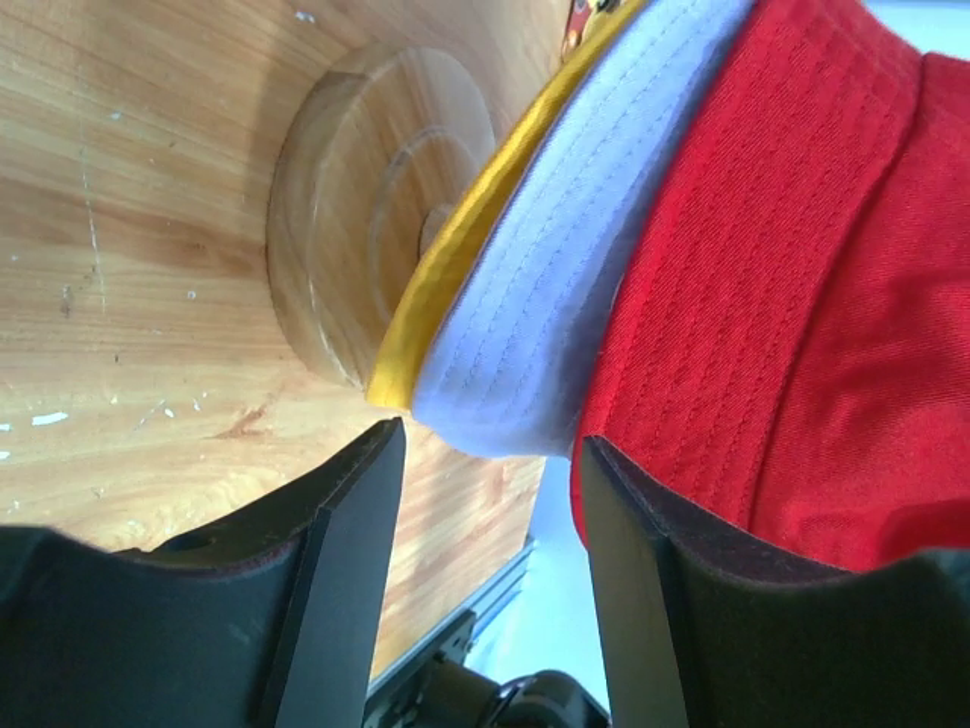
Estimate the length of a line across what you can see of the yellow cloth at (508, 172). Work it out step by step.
Actual span ≈ 11.4 cm
Opposite edges: (373, 404), (584, 42)
Apparent span = √((584 - 373)² + (404 - 42)²) = 419 px
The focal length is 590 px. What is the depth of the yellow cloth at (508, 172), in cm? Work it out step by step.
Distance from the camera = focal length · actual span / apparent span = 590 · 11.4 / 419 = 16.1 cm
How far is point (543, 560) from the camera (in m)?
0.783
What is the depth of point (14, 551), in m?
0.034
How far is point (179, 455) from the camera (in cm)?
20.5
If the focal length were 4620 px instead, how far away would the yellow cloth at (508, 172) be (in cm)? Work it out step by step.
Distance from the camera = focal length · actual span / apparent span = 4620 · 11.4 / 419 = 125.7 cm
